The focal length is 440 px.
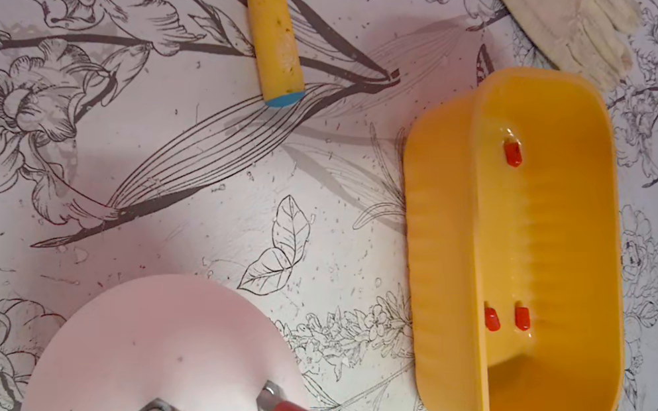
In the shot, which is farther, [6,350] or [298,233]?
[298,233]

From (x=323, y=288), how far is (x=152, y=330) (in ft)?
0.561

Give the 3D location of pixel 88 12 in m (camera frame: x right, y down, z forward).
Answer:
(-0.126, -0.095, 0.219)

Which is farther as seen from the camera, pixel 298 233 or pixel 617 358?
pixel 617 358

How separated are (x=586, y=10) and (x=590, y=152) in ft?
0.582

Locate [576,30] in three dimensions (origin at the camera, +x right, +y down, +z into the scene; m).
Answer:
(0.219, -0.150, 0.490)

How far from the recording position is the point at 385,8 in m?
0.353

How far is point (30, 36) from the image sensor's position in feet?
0.656

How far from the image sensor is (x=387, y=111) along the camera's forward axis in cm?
34.7

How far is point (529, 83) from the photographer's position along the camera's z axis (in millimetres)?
345

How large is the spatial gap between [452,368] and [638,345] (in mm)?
356

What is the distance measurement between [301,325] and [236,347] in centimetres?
14.4

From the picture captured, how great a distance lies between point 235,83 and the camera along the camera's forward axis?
0.271 m

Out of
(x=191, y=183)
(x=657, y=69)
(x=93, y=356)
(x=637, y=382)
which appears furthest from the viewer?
(x=657, y=69)

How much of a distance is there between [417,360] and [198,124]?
8.77 inches

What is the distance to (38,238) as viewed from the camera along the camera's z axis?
195 mm

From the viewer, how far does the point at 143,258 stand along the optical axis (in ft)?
0.749

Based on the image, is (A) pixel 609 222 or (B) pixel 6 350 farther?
(A) pixel 609 222

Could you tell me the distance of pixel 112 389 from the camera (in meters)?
0.125

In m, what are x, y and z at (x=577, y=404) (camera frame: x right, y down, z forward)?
(0.184, 0.145, 0.386)

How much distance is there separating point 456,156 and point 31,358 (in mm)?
265

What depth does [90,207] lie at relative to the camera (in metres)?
0.212

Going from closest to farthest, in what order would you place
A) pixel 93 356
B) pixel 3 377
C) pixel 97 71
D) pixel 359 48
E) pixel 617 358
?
pixel 93 356 < pixel 3 377 < pixel 97 71 < pixel 359 48 < pixel 617 358
